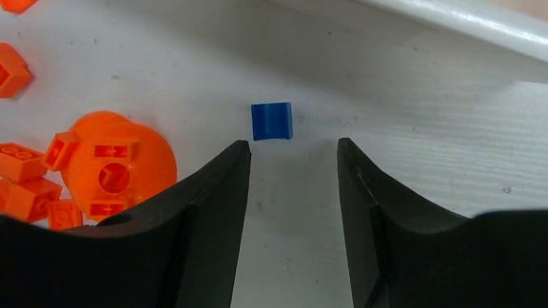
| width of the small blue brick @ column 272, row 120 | 17 mm |
